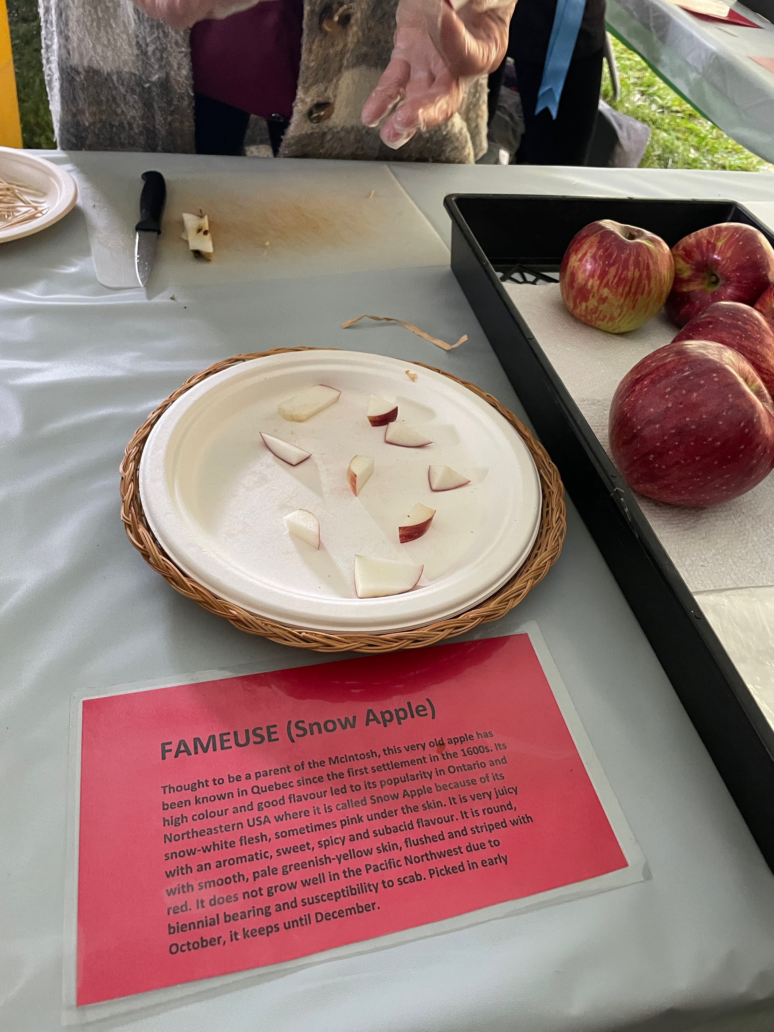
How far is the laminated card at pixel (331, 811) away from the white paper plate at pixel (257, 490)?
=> Roughly 19.3 cm
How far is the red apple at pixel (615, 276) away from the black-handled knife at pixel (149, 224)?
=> Roughly 36.2 cm
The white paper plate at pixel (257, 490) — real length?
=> Roughly 23.3 cm
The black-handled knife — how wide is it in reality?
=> Roughly 1.8 cm
